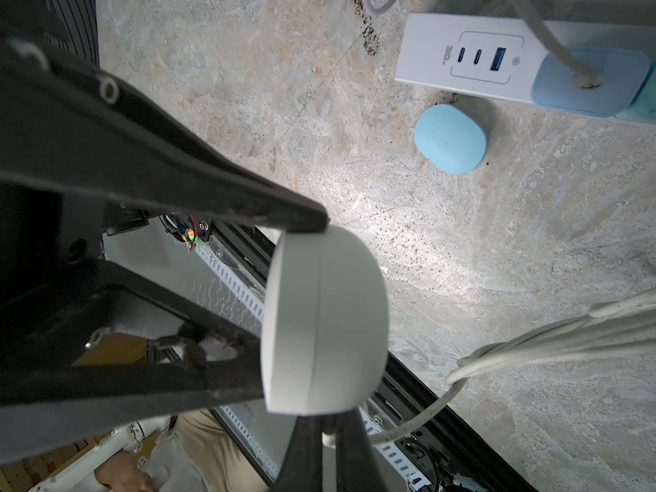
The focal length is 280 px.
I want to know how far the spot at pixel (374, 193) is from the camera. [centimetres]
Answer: 30 centimetres
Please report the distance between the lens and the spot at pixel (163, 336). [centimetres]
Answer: 10 centimetres
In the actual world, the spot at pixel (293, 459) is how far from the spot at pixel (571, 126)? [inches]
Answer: 10 inches
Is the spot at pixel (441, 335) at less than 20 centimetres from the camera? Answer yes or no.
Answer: no
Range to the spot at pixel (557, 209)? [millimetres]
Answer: 222 millimetres
